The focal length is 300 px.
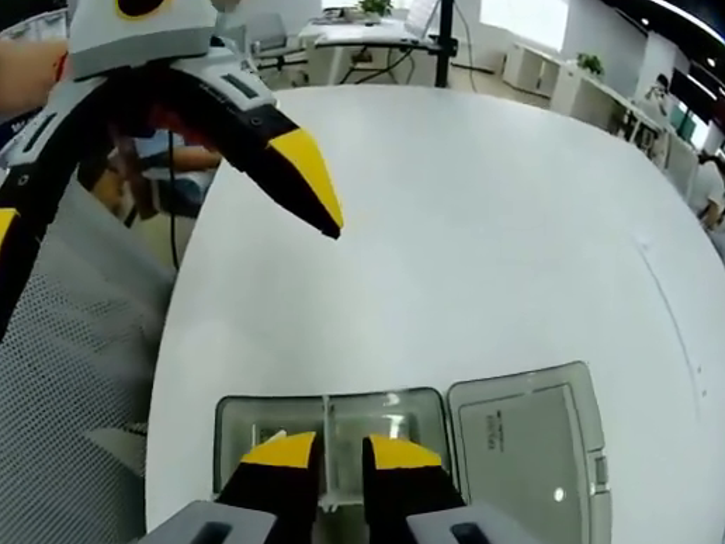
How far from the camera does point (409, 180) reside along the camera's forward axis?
1.055ft

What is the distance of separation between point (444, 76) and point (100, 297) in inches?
35.70

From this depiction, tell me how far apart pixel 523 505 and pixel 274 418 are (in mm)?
156

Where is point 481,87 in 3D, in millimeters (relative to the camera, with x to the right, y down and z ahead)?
(1522, -2353, 3017)

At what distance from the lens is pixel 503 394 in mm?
150

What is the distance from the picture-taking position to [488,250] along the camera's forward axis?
26.0 cm

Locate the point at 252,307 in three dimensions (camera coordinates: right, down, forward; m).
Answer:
(-0.085, 0.026, 0.218)

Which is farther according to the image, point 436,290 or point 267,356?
point 436,290

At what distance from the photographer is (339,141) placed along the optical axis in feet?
1.242

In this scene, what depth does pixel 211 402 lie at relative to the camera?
0.170 meters

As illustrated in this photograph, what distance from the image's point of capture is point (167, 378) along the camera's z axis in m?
0.177

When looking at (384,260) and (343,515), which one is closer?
(343,515)

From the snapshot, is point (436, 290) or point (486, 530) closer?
point (486, 530)

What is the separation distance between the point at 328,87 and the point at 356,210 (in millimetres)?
425

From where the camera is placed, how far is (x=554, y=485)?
11.7 centimetres

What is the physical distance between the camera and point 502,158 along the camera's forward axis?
0.376 m

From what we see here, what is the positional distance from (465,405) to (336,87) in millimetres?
621
